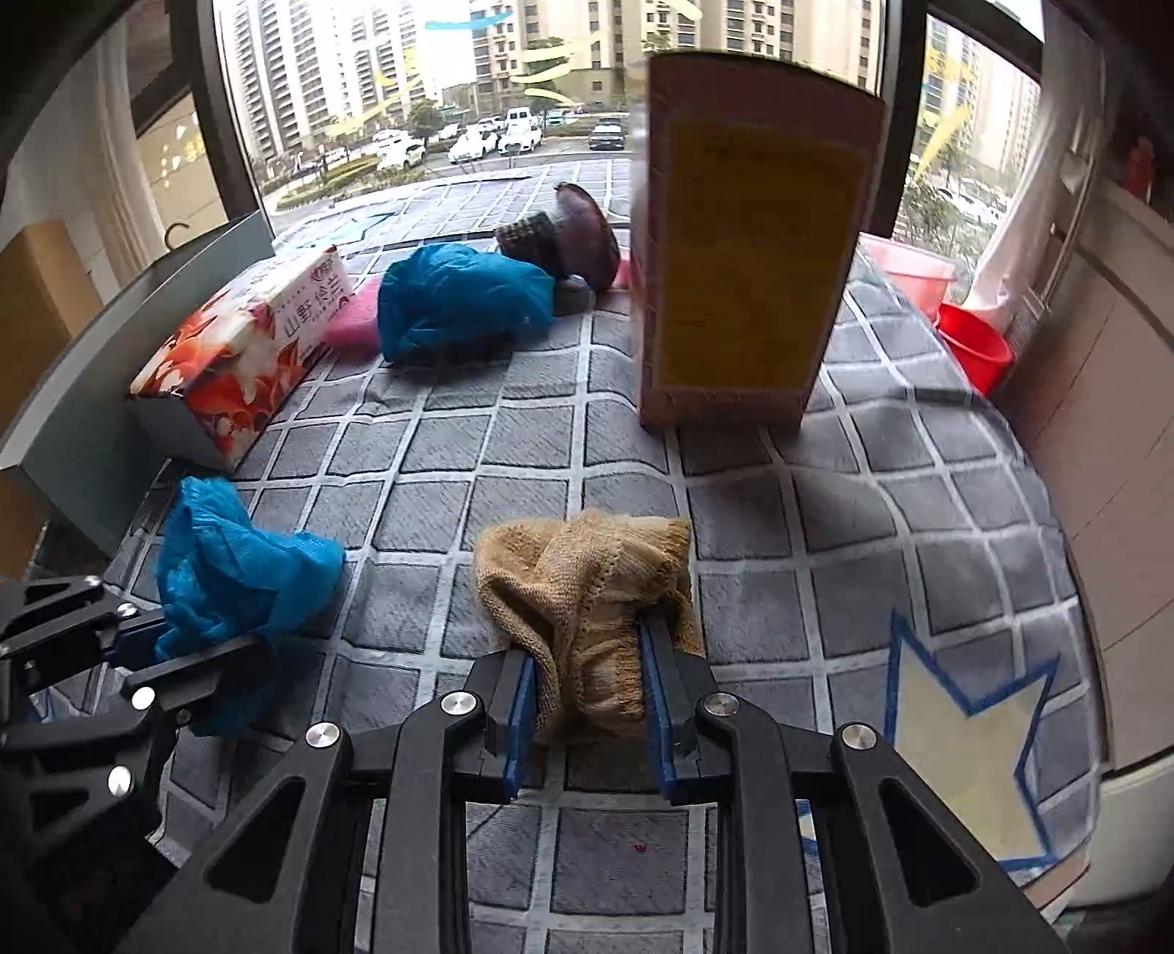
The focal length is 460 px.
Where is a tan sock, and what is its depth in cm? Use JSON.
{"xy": [588, 587], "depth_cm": 10.2}
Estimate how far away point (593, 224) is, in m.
0.222
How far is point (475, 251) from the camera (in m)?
0.216
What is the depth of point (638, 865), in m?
0.095
